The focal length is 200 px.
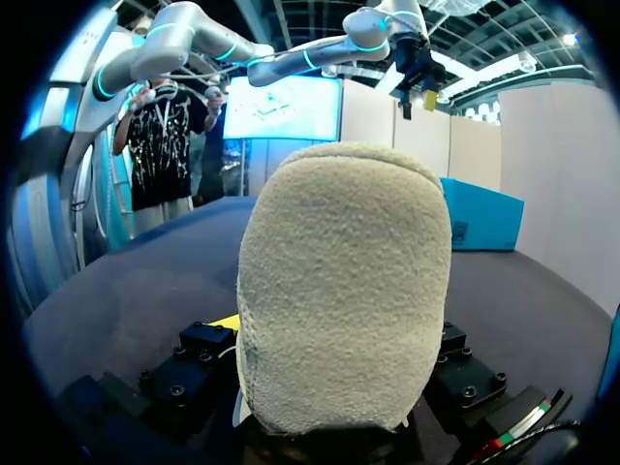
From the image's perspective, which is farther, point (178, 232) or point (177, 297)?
point (178, 232)

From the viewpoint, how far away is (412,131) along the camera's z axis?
6.309 feet

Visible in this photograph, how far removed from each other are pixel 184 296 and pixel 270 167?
2.055 m

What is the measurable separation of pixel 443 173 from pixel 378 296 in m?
2.646

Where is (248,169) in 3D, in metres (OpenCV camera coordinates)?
(-0.803, -0.740, 1.992)

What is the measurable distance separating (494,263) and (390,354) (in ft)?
1.369

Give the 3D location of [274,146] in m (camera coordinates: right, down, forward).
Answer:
(-0.504, -0.943, 1.914)

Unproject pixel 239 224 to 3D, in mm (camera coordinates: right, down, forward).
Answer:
(-191, -32, 437)

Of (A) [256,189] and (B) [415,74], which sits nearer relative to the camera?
(B) [415,74]

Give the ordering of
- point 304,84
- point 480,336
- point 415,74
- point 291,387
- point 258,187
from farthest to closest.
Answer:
1. point 258,187
2. point 304,84
3. point 415,74
4. point 480,336
5. point 291,387

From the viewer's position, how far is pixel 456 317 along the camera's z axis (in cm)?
16.7

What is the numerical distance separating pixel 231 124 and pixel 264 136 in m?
0.359

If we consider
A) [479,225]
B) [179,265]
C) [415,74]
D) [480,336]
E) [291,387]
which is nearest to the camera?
[291,387]

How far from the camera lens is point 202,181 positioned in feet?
6.401

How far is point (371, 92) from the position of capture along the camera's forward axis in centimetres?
166.9

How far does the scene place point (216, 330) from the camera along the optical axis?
0.247ft

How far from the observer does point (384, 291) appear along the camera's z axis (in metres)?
0.047

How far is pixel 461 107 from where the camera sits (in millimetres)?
3669

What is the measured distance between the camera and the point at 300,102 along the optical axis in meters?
1.506

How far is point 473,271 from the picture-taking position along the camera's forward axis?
0.878ft

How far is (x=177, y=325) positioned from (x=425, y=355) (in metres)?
0.181

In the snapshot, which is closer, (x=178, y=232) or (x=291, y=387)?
(x=291, y=387)

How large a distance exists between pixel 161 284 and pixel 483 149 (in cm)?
244.1
